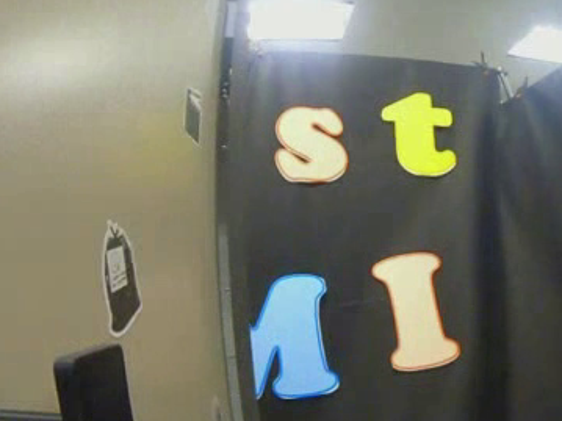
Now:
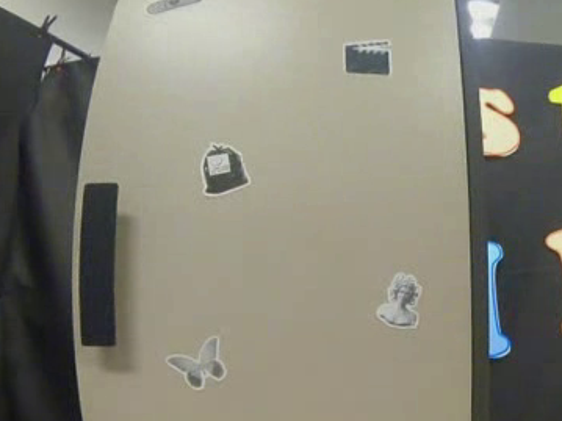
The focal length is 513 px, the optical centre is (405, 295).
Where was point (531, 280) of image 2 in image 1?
[358, 312]
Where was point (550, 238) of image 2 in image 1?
[376, 267]
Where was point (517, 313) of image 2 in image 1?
[344, 347]
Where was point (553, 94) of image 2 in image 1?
[386, 112]
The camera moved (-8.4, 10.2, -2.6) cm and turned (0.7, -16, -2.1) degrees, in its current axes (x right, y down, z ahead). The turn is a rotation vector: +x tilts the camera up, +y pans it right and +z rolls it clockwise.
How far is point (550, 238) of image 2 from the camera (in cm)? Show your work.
Same point in image 1: (376, 267)
Lens distortion: too large to triangulate
Estimated depth: about 121.5 cm
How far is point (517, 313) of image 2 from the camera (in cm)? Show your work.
Same point in image 1: (344, 347)
Lens distortion: too large to triangulate
Estimated depth: about 118.6 cm
